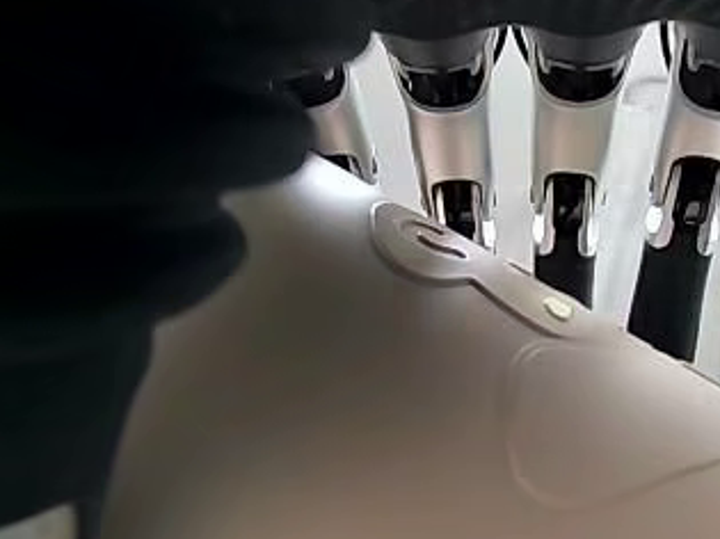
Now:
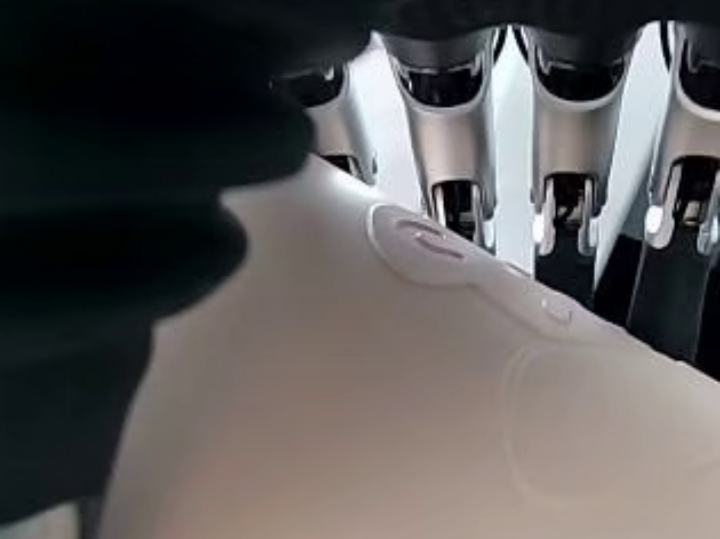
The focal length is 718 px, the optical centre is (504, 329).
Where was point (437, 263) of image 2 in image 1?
moved
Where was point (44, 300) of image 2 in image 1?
on the gripper
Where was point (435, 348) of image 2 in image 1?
moved
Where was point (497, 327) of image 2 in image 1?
moved
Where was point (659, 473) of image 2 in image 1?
moved
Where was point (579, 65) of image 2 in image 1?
on the gripper
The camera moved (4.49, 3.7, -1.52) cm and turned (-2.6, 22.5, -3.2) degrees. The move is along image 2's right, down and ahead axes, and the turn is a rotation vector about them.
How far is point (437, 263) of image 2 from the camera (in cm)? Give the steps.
Same point in image 1: it moved, so can't triangulate
Estimated depth ≈ 9.3 cm
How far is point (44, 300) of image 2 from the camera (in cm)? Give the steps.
Same point in image 1: it moves with the camera, so can't triangulate
Estimated depth ≈ 5.0 cm
